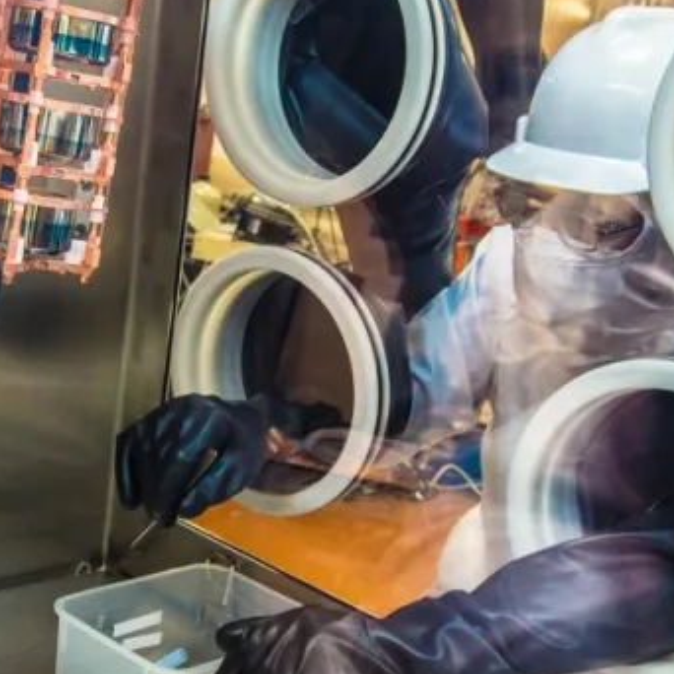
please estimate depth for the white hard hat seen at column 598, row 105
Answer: ~1976 millimetres
